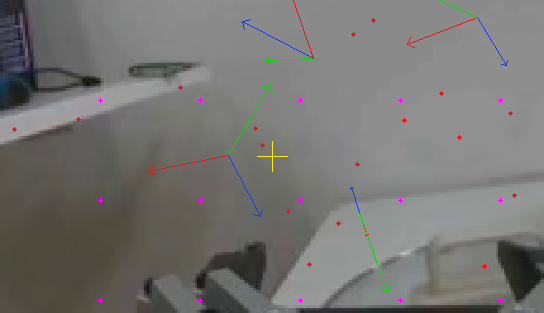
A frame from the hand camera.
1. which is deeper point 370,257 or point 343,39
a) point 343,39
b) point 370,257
a) point 343,39
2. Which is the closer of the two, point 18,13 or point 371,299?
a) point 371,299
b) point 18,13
a) point 371,299
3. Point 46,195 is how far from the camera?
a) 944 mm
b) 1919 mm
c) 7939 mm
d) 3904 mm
a) 944 mm
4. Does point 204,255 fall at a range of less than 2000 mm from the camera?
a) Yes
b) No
a) Yes
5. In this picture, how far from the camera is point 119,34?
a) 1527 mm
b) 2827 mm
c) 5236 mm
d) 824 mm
d) 824 mm
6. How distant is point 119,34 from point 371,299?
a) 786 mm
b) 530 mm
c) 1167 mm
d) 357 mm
b) 530 mm
